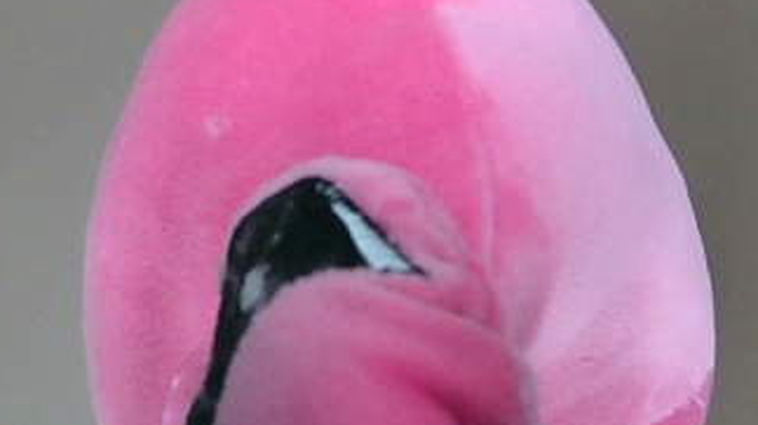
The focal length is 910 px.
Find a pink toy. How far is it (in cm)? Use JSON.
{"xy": [442, 367], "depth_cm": 12.3}
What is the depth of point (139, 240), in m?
0.17
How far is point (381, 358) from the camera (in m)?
0.12
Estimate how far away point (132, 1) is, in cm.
44.9
